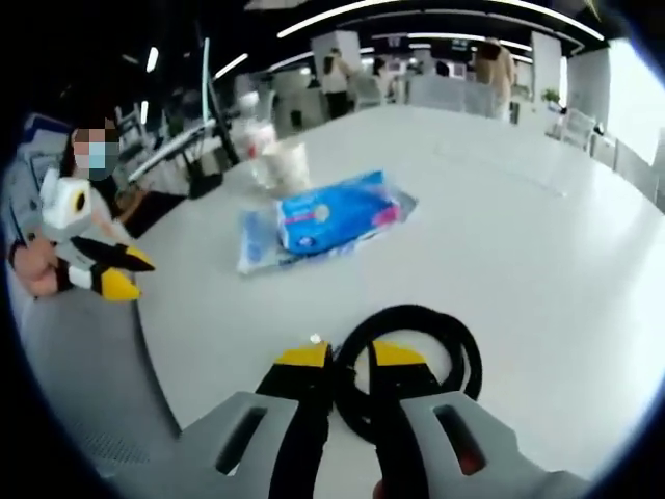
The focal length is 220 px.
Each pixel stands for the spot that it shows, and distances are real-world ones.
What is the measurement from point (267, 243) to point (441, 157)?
0.35m

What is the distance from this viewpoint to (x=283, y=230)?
0.23 m

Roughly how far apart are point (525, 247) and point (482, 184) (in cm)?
14.3

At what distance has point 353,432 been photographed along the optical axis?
0.351 ft

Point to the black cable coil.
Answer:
[446,326]

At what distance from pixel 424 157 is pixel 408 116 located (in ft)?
1.39

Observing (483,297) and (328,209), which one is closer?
(483,297)

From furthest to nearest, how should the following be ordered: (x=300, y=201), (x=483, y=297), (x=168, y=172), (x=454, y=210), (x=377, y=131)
1. (x=168, y=172)
2. (x=377, y=131)
3. (x=454, y=210)
4. (x=300, y=201)
5. (x=483, y=297)

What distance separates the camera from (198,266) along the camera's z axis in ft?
0.83

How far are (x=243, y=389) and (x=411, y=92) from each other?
1.22 meters

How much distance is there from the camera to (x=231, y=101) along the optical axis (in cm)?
306.5

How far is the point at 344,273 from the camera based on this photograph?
211mm

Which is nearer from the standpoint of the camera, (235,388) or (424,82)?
(235,388)

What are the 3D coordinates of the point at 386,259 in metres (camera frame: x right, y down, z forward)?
(0.044, 0.015, 0.216)

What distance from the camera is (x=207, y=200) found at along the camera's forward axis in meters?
0.41

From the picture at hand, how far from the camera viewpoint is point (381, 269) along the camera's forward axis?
20.7cm

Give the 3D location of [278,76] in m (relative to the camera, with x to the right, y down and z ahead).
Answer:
(-1.130, -3.001, 2.991)

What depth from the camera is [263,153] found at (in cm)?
30.1
